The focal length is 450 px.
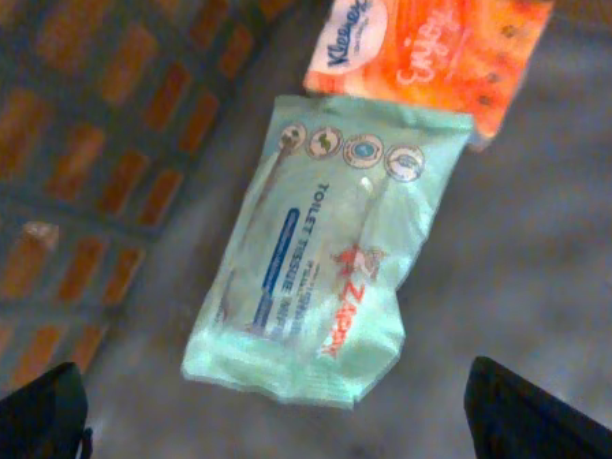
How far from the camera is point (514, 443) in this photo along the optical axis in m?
0.079

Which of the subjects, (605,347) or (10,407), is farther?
(605,347)

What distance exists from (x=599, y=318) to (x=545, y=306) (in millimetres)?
17

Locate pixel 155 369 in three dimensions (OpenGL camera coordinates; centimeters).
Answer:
(-6.9, -6.4, -19.7)

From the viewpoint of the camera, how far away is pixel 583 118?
0.573 feet

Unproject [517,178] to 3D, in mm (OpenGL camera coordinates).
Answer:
(81, 20, -176)

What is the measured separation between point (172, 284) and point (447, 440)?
0.427ft

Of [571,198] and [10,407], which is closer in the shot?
[10,407]

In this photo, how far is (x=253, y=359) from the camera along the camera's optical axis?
0.166 m

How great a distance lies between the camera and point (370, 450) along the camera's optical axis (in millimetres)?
173

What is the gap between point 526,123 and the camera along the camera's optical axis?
17.9 cm

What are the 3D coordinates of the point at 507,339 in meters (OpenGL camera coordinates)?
(0.074, -0.041, -0.168)

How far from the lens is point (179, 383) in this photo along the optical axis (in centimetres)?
19.4

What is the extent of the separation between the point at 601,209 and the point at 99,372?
0.221 m

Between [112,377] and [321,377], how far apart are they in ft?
0.338

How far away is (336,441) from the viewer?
0.176m

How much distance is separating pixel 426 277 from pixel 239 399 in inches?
3.66

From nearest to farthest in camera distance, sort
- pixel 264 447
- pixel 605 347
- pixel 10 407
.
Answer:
pixel 10 407, pixel 605 347, pixel 264 447

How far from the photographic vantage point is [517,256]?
172mm

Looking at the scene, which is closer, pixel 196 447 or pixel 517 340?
pixel 517 340

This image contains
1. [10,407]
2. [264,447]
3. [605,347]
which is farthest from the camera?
[264,447]

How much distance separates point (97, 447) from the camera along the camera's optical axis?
198 millimetres
